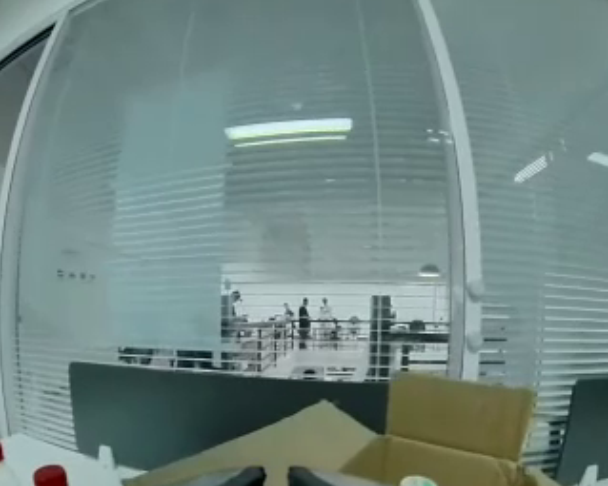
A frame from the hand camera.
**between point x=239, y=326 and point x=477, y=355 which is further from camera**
Point x=239, y=326

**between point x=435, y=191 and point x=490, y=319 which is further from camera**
Point x=435, y=191

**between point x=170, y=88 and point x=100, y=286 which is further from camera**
Point x=170, y=88

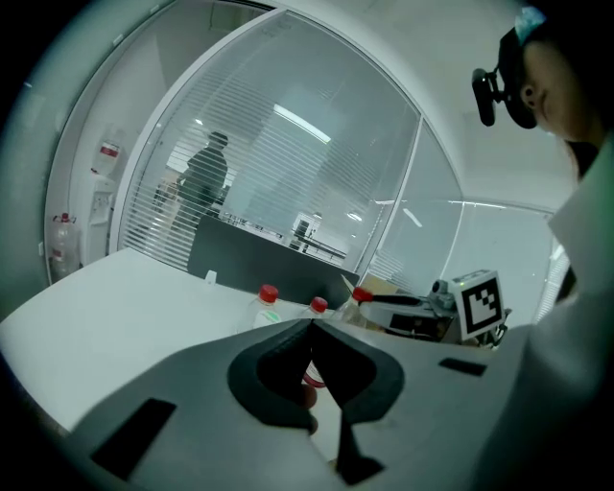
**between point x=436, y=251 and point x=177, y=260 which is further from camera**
Point x=436, y=251

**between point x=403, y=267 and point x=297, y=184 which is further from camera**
Point x=403, y=267

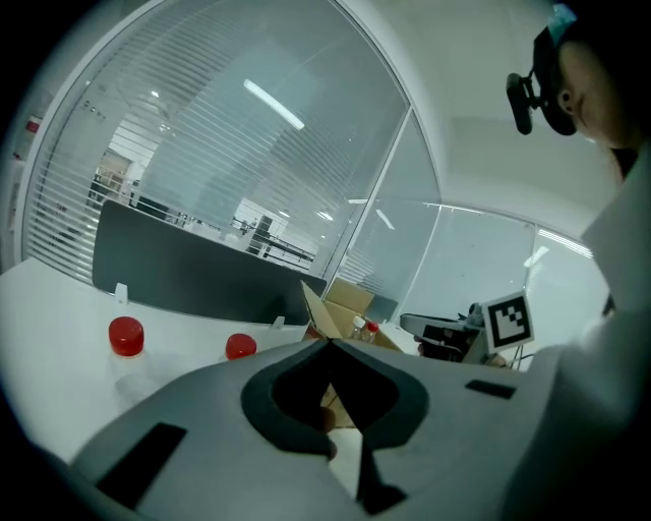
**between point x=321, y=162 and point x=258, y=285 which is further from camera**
Point x=321, y=162

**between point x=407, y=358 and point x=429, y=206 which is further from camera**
Point x=429, y=206

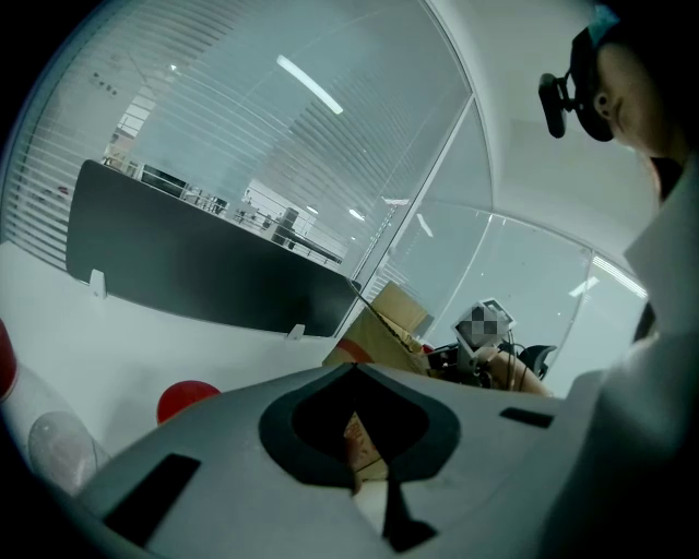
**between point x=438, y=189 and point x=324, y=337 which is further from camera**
Point x=438, y=189

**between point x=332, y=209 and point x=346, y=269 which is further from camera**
Point x=346, y=269

